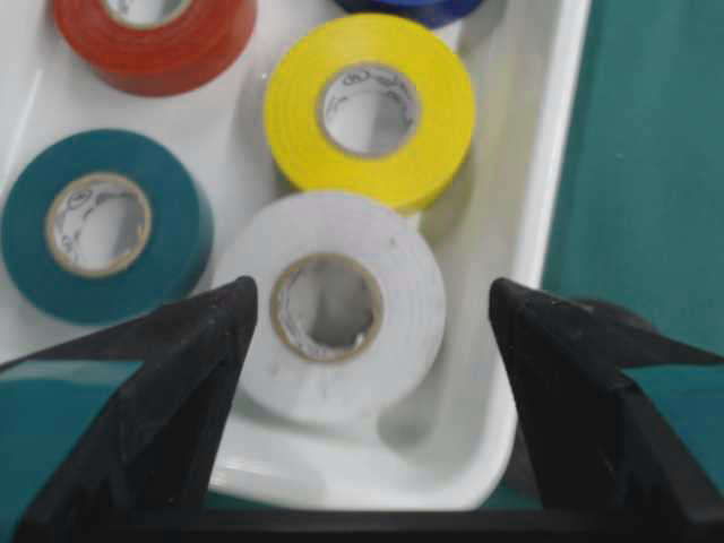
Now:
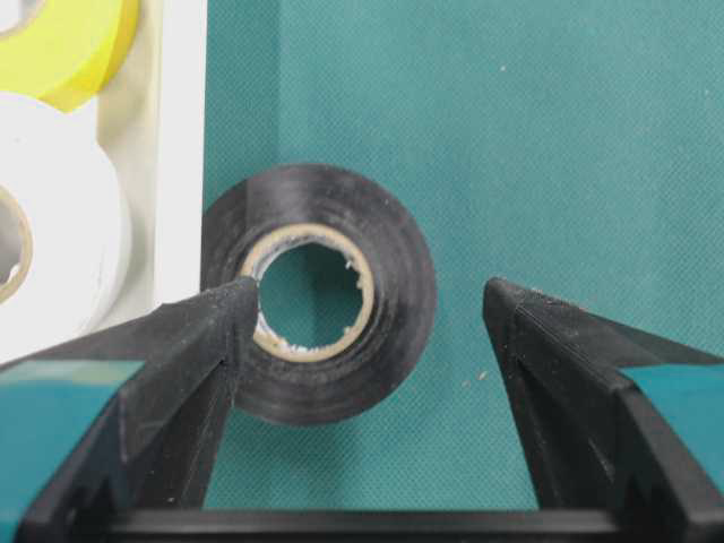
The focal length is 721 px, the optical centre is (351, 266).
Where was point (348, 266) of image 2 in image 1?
hidden
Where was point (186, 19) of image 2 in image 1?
[543, 177]
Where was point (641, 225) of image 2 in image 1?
out of view
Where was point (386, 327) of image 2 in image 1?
hidden
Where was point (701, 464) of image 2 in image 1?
on the gripper
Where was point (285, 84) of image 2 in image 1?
[573, 231]
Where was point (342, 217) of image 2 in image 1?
hidden
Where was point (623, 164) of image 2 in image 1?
out of view
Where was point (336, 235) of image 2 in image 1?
hidden
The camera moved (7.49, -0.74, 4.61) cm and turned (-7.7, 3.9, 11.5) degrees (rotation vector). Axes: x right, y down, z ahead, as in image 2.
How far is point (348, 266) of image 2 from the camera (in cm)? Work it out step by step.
In image 1: hidden, so can't triangulate
Depth ≈ 20.7 cm
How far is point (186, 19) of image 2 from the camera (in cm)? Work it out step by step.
In image 1: (543, 177)
Lens distortion: small
Corrected for the turn = (543, 177) rotated by (7.7, -3.9, -11.5) degrees = (465, 46)
Parallax in x = 465 - 186 = 279 px
Pixels from centre = 465 - 351 = 114 px
Depth = (focal length × move right - pixels from centre × move ahead) / parallax = (721 × 7.49 - 114 × 4.61) / 279 = (5400.29 - 525.54) / 279 = 4874.75 / 279 = 17.5 cm
